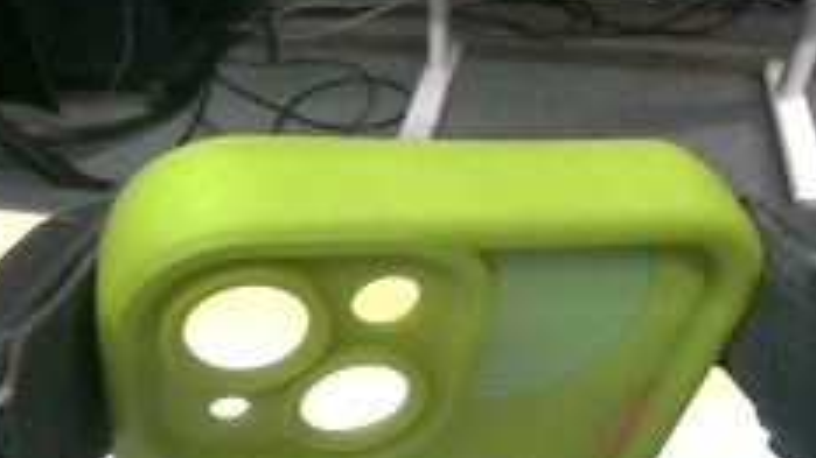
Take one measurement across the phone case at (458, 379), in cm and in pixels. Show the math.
True span ≈ 6.8 cm
Endpoints: (106, 379), (702, 379)
Span in pixels = 702 − 106 = 596 px
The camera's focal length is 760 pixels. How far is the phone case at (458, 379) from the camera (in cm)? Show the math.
Distance = focal length × true span ÷ span in pixels = 760 × 6.8 ÷ 596 = 8.7 cm
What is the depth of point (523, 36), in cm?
191.7
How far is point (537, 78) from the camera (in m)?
1.769
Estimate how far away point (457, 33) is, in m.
1.955
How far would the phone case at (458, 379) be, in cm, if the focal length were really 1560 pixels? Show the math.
Distance = focal length × true span ÷ span in pixels = 1560 × 6.8 ÷ 596 = 17.8 cm
